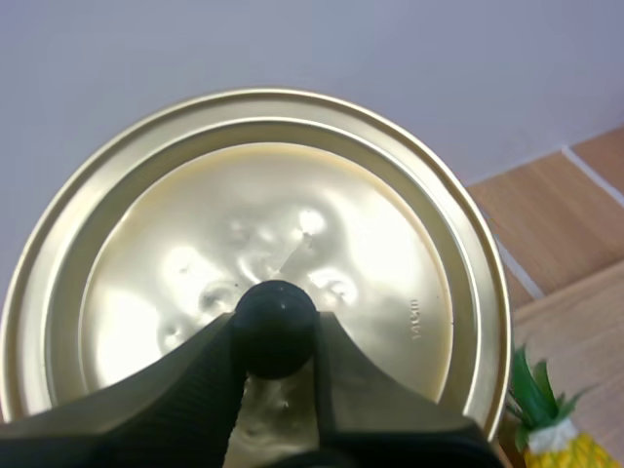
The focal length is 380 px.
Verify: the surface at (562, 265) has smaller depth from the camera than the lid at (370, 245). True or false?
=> False
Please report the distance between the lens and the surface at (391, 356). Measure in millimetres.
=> 139 millimeters
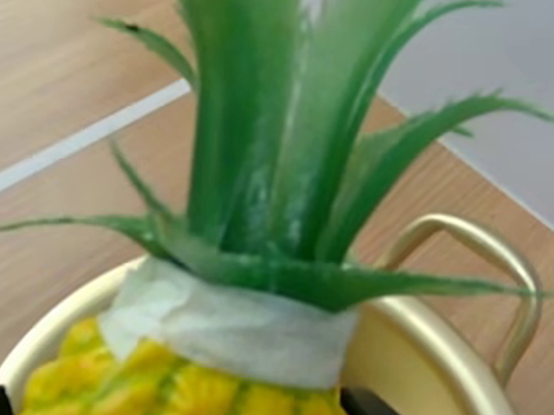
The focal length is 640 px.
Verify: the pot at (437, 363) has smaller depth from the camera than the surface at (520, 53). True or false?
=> True
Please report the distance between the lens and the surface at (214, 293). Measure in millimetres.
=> 89 millimeters
